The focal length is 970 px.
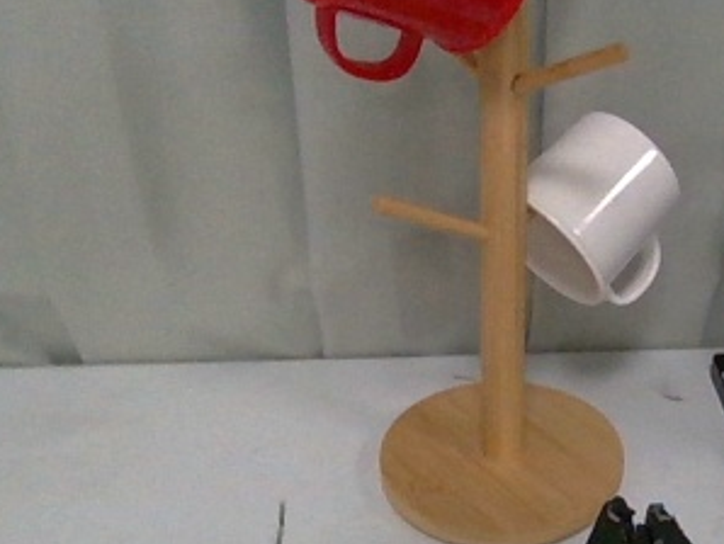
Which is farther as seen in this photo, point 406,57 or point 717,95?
point 717,95

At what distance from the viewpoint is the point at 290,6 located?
0.47 metres

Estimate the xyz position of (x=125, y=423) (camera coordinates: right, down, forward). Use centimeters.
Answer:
(-12.9, 8.5, 56.4)

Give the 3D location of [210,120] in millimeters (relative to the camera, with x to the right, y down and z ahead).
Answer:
(-74, -76, 509)

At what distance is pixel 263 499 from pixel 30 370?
197 mm

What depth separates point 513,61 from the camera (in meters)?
0.39

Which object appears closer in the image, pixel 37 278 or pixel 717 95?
pixel 717 95

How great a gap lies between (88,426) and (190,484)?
0.08 meters

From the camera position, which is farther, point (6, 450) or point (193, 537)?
point (6, 450)

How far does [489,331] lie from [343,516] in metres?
0.12

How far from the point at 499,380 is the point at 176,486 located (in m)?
0.18

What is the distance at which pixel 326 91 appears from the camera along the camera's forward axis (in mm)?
487

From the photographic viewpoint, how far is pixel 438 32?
14.39 inches

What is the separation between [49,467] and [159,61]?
8.57 inches

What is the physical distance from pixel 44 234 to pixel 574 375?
11.91 inches

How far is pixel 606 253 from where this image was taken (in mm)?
433

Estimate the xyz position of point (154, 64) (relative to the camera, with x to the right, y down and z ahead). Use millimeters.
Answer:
(-98, -100, 493)

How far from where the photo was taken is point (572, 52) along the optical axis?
1.542 feet

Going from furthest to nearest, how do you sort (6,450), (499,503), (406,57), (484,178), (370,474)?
(6,450)
(370,474)
(499,503)
(484,178)
(406,57)

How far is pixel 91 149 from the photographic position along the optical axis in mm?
515

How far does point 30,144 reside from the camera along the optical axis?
51.3 centimetres

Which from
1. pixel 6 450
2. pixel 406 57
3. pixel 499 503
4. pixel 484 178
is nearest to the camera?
pixel 406 57

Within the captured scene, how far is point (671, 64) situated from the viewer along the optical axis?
1.545 feet
